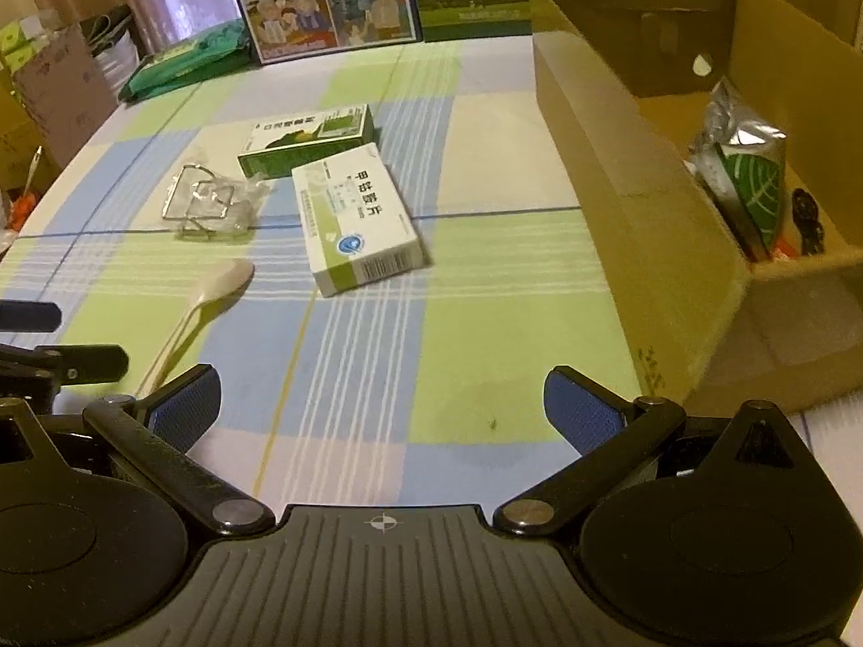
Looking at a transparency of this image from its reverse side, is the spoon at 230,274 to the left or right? right
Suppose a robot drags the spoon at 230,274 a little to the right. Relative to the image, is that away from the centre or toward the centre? toward the centre
